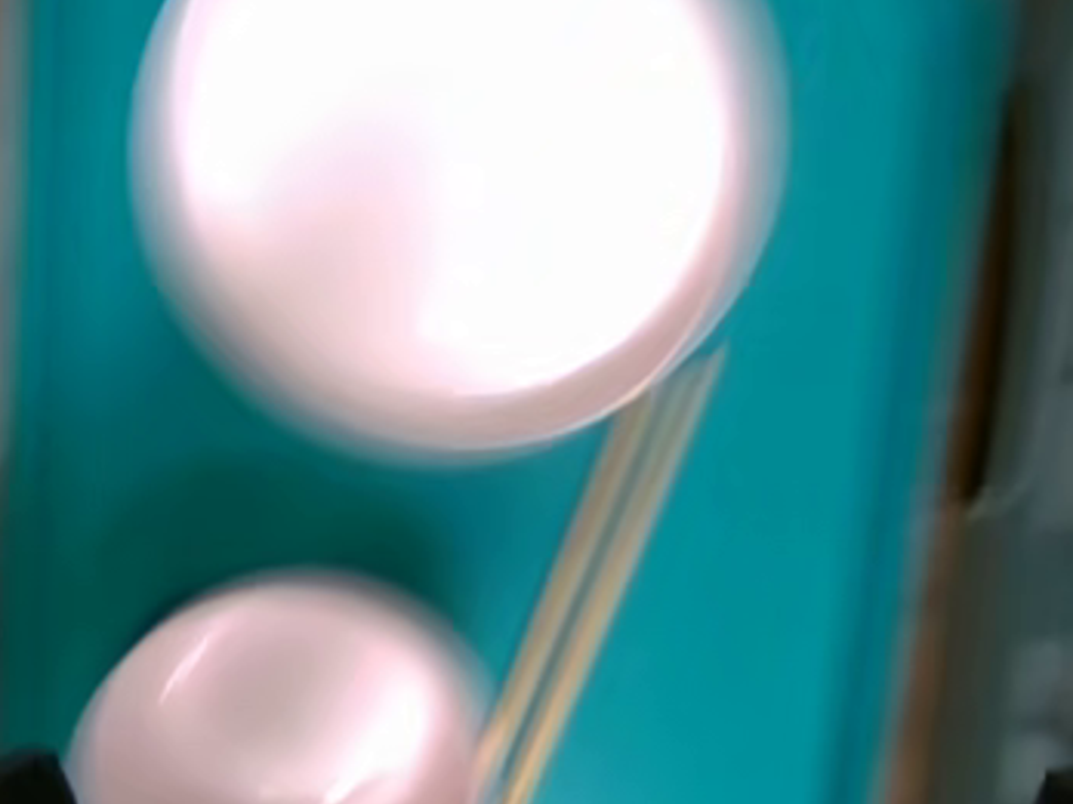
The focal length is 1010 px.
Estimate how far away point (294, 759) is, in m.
0.343
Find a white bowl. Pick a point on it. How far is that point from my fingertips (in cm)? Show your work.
Where the fingertips would meet: pixel (545, 803), depth ~ 9.5 cm
White bowl: pixel (460, 112), depth ~ 32.0 cm
Forward = object depth - fingertip depth = 32.0 - 9.5 = 22.5 cm
Right of the fingertips ~ -2.9 cm
Down from the fingertips ~ -14.1 cm
Total distance = sqrt(forward**2 + right**2 + down**2) = sqrt(22.5**2 + (-2.9)**2 + (-14.1)**2) = 26.7 cm
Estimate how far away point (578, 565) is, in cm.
35.0
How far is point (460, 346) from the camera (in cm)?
33.0
